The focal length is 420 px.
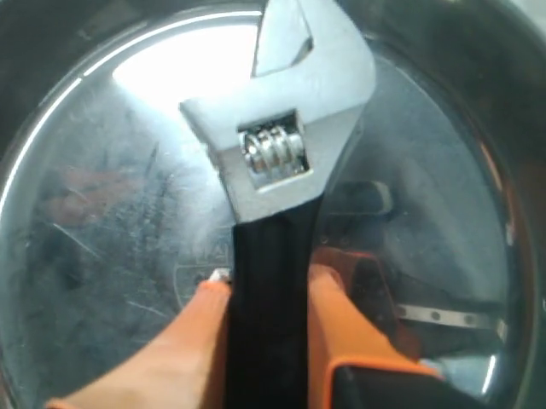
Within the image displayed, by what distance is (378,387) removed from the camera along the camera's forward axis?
0.06 meters

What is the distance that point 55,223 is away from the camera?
16.0 cm

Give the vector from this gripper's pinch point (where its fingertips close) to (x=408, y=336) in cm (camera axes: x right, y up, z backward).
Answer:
(4.3, -1.5, -1.2)

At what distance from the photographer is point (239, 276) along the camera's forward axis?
0.10 meters

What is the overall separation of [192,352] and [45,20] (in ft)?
0.41

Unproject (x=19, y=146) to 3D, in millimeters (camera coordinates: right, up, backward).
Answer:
(-95, 15, -160)

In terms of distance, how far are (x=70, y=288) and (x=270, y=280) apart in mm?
98

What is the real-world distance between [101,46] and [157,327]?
105 mm

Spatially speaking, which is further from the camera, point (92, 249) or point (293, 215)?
point (92, 249)

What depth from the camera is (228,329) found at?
0.271ft

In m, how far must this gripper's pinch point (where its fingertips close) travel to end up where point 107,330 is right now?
0.07

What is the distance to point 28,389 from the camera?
0.15 metres

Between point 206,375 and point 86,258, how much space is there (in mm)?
107

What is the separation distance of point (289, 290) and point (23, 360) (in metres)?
0.12

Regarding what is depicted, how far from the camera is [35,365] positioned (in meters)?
0.16

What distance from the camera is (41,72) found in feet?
0.50

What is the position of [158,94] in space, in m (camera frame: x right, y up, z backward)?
(-0.042, 0.034, -0.154)

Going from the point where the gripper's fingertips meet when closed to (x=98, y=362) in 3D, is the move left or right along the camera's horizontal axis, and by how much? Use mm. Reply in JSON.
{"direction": "left", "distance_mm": 62}

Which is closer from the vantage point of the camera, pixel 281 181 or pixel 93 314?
pixel 281 181

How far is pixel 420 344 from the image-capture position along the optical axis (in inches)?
5.17

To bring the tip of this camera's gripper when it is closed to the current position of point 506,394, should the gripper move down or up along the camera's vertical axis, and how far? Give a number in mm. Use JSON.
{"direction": "down", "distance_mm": 29}

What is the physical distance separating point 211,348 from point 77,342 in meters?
0.10

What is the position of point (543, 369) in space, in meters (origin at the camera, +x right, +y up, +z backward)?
(0.076, -0.051, -0.118)

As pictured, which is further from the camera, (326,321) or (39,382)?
(39,382)

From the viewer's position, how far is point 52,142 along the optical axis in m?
0.16
